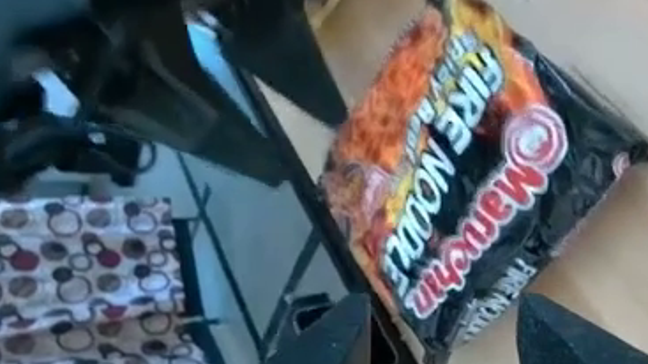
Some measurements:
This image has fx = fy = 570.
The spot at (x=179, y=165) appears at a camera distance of 3202 millimeters.
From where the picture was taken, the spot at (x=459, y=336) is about 218 millimeters away.
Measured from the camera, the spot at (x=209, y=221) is 2877 millimeters away.
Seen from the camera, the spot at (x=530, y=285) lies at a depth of 215 millimeters.
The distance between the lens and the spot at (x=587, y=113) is 176 millimeters.
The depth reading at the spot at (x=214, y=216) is 2840 millimeters.
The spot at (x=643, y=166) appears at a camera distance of 178 millimeters.
